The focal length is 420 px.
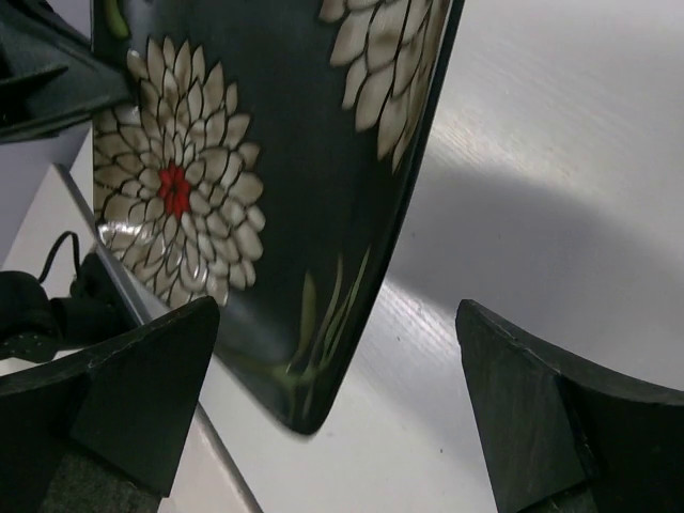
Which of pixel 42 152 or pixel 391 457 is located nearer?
pixel 391 457

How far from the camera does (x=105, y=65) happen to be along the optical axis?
0.673 feet

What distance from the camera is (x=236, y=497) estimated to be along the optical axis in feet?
1.298

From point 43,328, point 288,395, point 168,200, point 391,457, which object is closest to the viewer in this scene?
point 288,395

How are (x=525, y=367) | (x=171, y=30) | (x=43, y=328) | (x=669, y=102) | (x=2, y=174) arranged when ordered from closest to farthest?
(x=525, y=367)
(x=171, y=30)
(x=669, y=102)
(x=43, y=328)
(x=2, y=174)

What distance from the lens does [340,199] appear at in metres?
0.142

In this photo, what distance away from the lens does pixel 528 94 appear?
288 millimetres

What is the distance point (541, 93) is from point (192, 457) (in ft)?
1.498

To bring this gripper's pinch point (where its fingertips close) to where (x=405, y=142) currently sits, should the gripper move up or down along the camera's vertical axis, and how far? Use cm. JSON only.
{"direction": "up", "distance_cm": 5.2}

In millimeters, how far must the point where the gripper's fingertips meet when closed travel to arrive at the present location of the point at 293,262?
24

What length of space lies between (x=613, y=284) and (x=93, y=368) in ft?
0.890

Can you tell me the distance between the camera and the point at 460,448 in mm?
293

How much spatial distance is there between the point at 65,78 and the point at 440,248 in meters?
0.250

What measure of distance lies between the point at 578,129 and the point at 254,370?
0.247 metres

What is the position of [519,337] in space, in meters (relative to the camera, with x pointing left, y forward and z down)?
(-0.042, 0.105, 0.021)

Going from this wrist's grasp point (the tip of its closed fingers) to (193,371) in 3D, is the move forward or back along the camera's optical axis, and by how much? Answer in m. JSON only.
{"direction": "back", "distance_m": 0.023}

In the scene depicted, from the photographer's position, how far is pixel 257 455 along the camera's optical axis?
0.388 metres

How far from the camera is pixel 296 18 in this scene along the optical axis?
0.141 m

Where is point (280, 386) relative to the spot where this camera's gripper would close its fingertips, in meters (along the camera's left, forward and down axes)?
(0.022, 0.014, 0.033)

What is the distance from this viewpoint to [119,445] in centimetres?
8.7

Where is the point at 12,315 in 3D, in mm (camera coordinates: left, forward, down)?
(328, 403, 60)

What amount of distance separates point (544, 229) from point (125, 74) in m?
0.260

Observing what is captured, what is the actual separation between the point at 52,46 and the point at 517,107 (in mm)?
278

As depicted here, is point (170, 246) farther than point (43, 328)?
No

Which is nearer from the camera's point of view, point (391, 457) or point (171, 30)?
point (171, 30)

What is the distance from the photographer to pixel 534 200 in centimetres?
28.1

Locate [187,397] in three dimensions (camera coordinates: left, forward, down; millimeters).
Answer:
(48, 122, 42)
